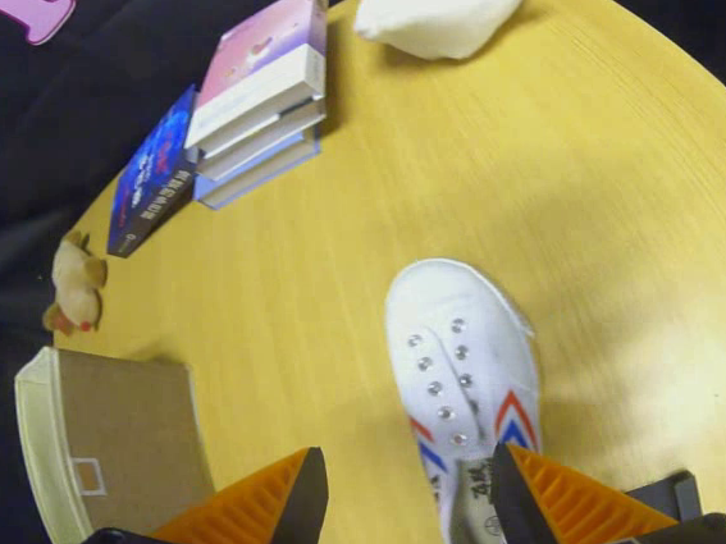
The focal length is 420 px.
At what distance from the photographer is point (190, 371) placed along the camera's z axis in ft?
1.404

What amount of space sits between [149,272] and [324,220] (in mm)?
321

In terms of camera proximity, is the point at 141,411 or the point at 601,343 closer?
the point at 601,343

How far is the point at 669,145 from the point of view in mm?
222

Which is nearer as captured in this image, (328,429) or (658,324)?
(658,324)

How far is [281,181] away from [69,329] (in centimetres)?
52.5

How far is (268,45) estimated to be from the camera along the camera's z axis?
15.15 inches

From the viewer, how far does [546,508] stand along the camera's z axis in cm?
8.9

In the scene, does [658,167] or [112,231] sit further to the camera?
[112,231]

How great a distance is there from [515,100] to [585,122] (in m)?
0.067

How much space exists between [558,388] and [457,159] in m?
0.212

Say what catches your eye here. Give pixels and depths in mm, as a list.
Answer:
- dark blue book (154, 176): 490 mm
- small plush toy (74, 287): 601 mm
- wooden table (666, 233): 213 mm
- storage box (115, 438): 308 mm
- white canvas shoe (464, 374): 213 mm
- white pouch (435, 0): 275 mm

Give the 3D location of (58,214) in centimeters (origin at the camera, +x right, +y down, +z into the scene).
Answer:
(-76.6, -17.1, 83.8)

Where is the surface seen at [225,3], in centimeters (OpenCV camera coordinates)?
(-23.0, -48.4, 50.5)

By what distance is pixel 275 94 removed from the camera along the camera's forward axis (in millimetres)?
328

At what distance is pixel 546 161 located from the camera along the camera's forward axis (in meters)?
0.276

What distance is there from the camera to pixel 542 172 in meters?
0.275

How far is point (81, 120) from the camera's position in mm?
621
